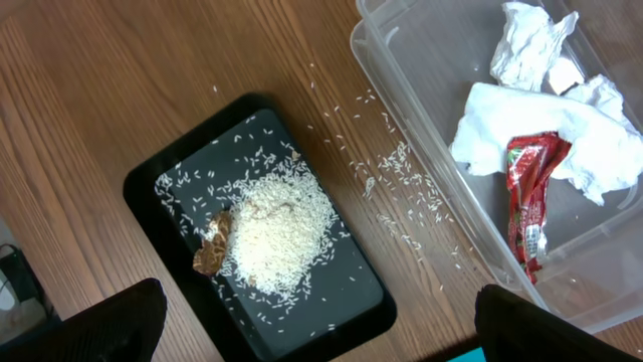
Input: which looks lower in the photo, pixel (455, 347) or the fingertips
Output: pixel (455, 347)
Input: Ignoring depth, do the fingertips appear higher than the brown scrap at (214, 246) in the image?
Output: no
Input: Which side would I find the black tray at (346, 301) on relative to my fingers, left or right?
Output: right
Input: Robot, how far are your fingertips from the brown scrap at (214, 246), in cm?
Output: 28.1
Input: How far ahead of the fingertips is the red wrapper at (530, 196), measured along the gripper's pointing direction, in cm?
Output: 18.9
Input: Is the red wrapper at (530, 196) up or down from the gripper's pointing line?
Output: down
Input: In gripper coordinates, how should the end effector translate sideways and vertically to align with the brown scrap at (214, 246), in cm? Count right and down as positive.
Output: (-11.6, 14.3)
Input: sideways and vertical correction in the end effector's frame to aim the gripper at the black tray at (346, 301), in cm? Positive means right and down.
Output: (2.6, 20.4)
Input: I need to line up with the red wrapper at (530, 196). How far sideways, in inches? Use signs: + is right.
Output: 7.5
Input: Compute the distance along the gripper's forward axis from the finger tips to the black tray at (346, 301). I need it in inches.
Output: 7.7
